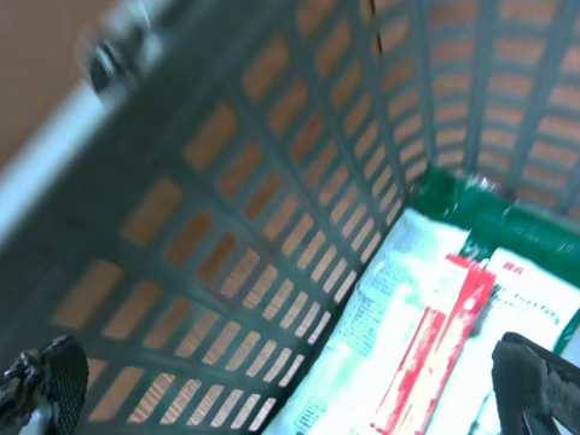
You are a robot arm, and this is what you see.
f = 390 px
What's the additional depth of the surface at column 212, row 360 compared with the surface at column 355, row 23? In centimeters, please.
Answer: approximately 2.8 centimetres
Please determine how far apart the surface at column 212, row 360 and the green pack at pixel column 531, row 242 are. In centimeters, please.
Answer: approximately 22.8 centimetres
The green pack at pixel column 531, row 242 or the grey basket at pixel column 264, row 207, farther from camera?
Answer: the green pack
